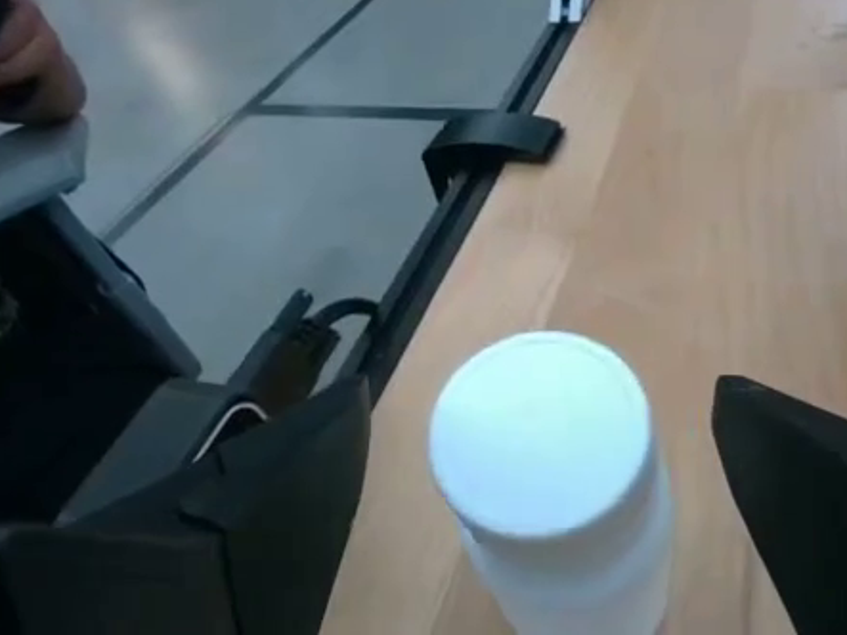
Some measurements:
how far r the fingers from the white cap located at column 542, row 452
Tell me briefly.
19 mm away.
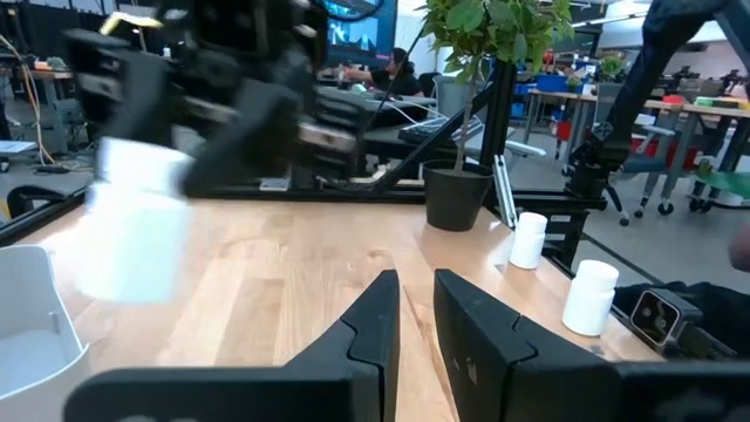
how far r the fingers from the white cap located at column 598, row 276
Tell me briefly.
342 mm away.
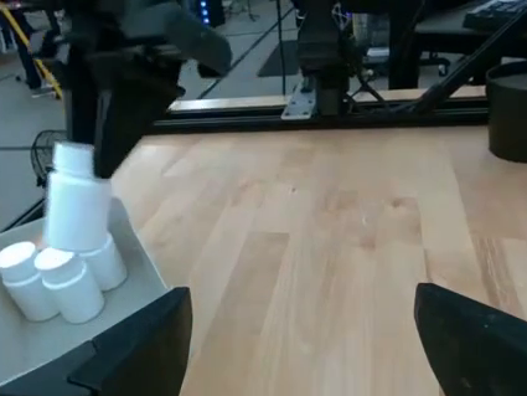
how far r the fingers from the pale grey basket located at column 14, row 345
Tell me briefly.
347 mm away.
